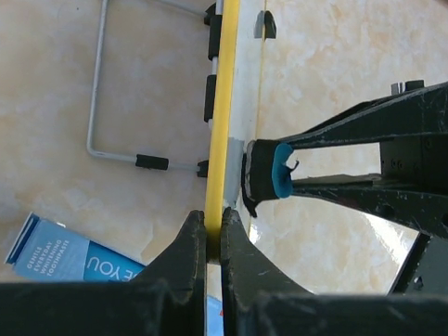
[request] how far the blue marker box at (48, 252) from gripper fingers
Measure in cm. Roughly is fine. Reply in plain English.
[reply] Straight-line range from the fingertips to the blue marker box at (48, 252): 14 centimetres.
